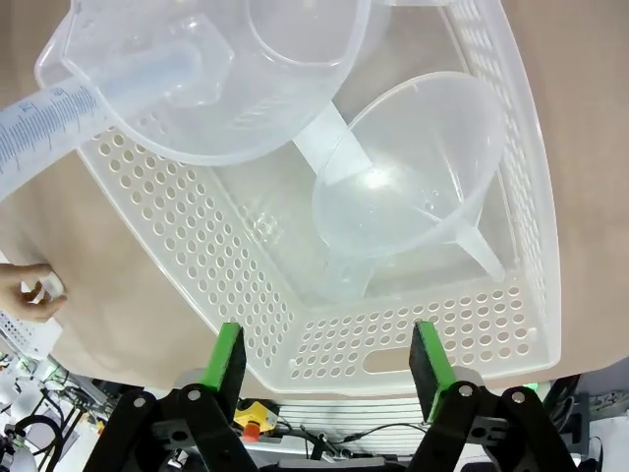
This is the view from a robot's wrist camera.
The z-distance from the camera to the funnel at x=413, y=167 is 21 cm.
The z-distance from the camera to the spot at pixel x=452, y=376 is 10 cm.
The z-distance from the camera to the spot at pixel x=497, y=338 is 20 cm.
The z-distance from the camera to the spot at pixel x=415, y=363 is 13 cm.
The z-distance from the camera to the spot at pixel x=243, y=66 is 20 cm.
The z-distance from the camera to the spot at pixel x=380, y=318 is 27 cm.
